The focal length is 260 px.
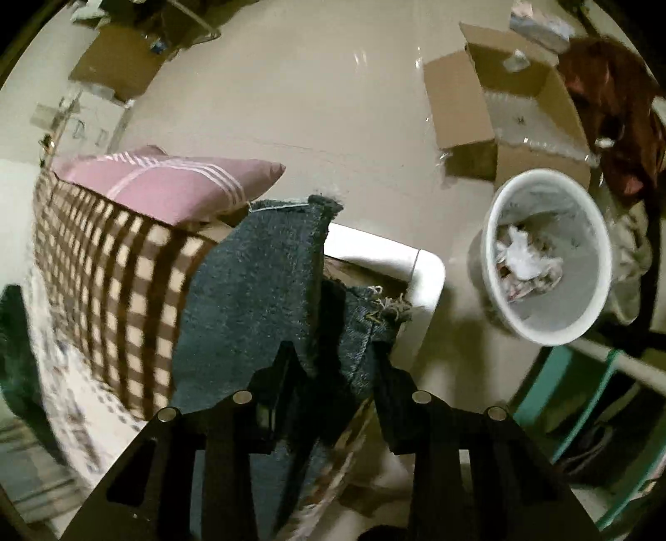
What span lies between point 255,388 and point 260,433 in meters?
0.02

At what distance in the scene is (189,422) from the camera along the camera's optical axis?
61mm

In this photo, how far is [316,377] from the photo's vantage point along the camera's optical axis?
10.5 centimetres

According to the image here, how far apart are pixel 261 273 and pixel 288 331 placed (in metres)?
0.03

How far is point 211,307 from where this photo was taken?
11.7cm

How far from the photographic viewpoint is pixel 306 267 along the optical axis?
102 mm

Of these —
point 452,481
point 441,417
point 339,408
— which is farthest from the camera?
point 339,408

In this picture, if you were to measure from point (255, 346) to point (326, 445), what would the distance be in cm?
5.9

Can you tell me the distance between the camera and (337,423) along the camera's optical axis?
0.10m

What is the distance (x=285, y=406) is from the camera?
0.254 ft

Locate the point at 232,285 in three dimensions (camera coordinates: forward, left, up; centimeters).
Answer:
(11.3, 4.6, -0.2)

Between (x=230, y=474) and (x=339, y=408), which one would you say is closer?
(x=230, y=474)

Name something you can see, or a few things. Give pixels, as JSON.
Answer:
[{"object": "pink pillow", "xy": [167, 183]}]

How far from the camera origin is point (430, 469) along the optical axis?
0.04m

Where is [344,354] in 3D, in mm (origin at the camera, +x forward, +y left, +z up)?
(109, -7, -32)

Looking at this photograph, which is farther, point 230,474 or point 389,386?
point 389,386

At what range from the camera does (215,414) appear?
2.40 inches

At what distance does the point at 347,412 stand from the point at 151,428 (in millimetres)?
83
